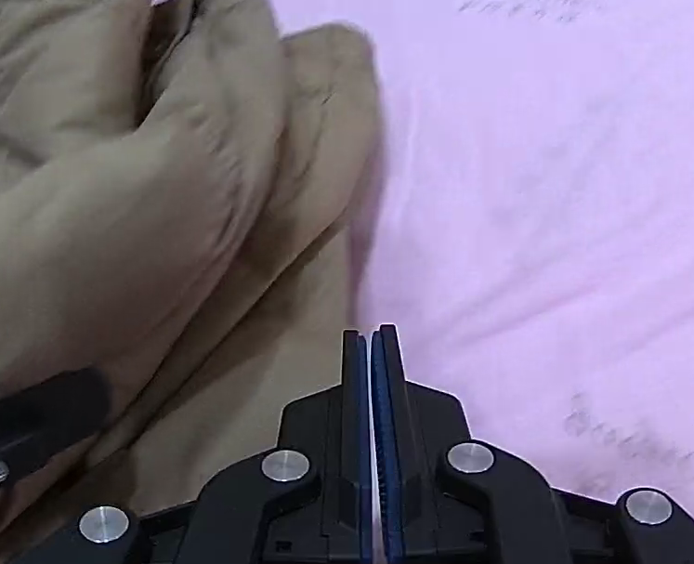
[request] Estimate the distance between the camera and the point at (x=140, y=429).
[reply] The depth is 18 cm.
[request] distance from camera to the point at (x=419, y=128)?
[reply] Close to 27 cm.
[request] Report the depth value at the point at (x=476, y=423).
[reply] That's 18 cm.
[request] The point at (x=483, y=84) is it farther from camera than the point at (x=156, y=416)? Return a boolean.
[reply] True
